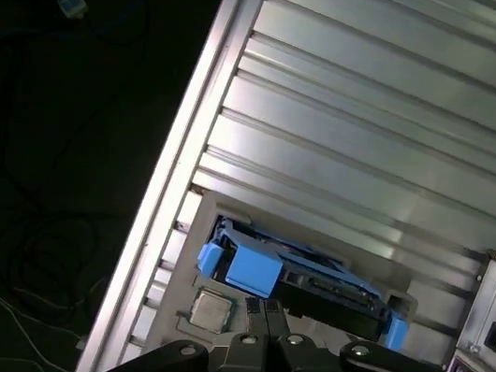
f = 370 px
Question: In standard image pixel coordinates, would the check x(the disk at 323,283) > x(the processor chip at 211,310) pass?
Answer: yes

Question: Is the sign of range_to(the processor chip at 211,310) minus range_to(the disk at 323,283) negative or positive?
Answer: positive

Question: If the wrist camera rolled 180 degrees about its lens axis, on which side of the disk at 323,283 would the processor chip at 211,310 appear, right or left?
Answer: right

